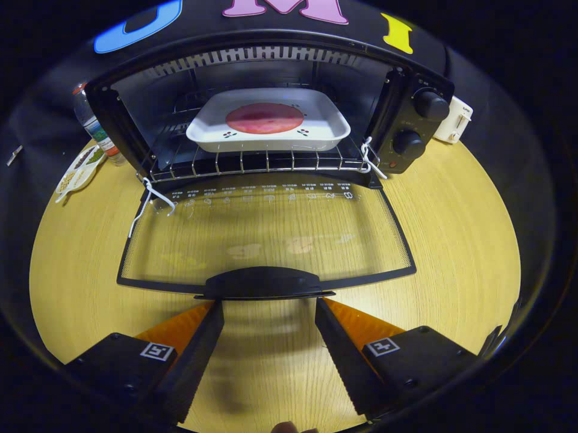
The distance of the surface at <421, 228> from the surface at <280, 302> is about 7.2 in.
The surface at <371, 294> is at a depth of 5.8 in.
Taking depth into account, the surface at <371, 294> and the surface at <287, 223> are 4.4 in apart.
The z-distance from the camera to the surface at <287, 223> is 7.5 in.
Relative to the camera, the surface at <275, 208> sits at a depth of 7.9 in.
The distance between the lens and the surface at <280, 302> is 5.8 in.
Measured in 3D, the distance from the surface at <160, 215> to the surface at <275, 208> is 5.3 in.
